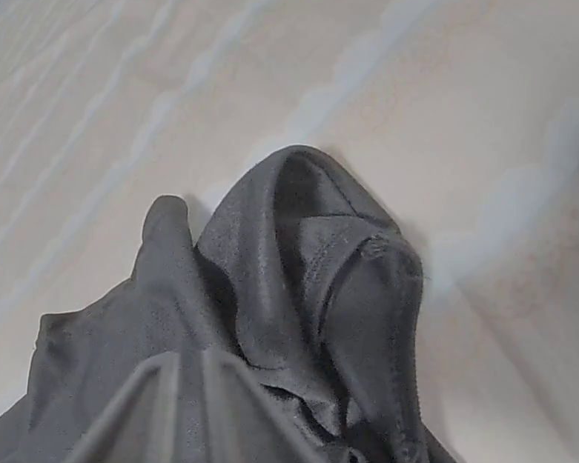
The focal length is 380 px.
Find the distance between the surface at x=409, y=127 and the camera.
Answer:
~13.3cm
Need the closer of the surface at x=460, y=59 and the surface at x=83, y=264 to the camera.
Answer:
The surface at x=460, y=59
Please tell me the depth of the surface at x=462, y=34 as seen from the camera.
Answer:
~12.7cm
